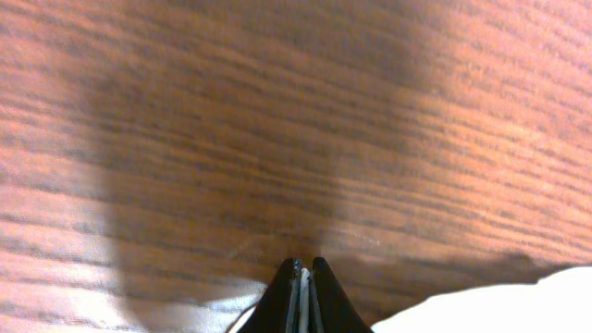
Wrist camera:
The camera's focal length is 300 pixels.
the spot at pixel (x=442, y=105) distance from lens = 4 inches
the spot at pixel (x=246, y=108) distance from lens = 3 inches
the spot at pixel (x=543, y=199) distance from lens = 4 inches
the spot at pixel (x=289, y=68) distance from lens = 3 inches
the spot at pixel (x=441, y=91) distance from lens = 4 inches
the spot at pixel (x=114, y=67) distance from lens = 3 inches
